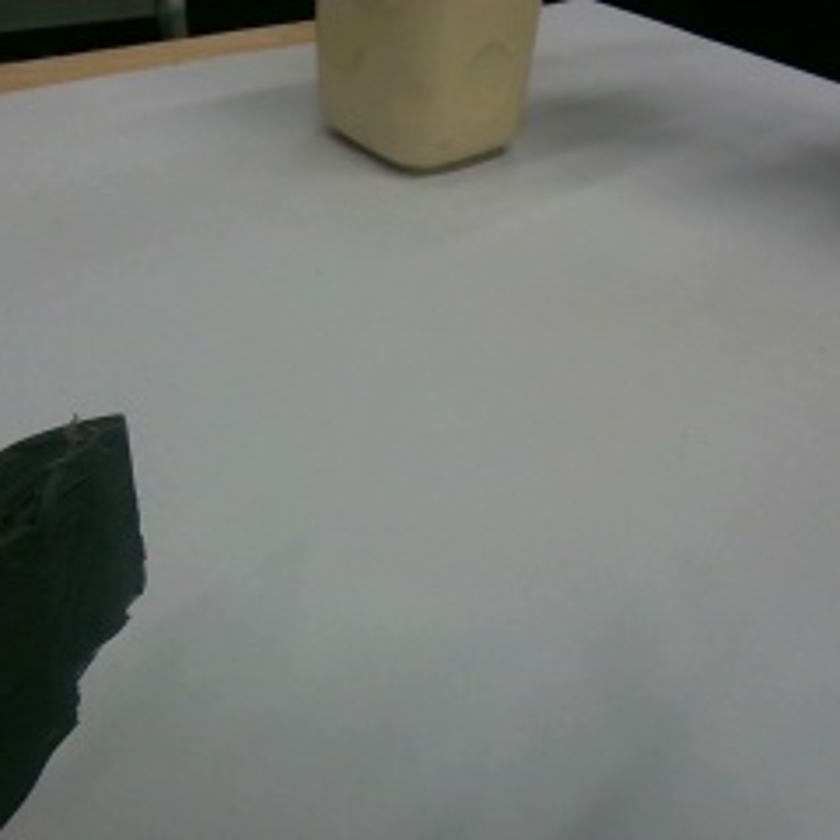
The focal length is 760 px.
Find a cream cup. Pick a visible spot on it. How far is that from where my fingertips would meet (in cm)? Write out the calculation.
Where the fingertips would meet: at (505, 471), depth ≈ 11.4 cm
Cream cup: at (428, 82), depth ≈ 32.5 cm
Forward = object depth - fingertip depth = 32.5 - 11.4 = 21.1 cm
Right of the fingertips ≈ -1.5 cm
Down from the fingertips ≈ -15.3 cm
Straight-line distance = √(forward² + right² + down²) = √(21.1² + (-1.5)² + (-15.3)²) = 26.1 cm
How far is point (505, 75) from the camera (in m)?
0.349
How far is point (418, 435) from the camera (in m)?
0.227
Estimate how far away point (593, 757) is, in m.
0.160
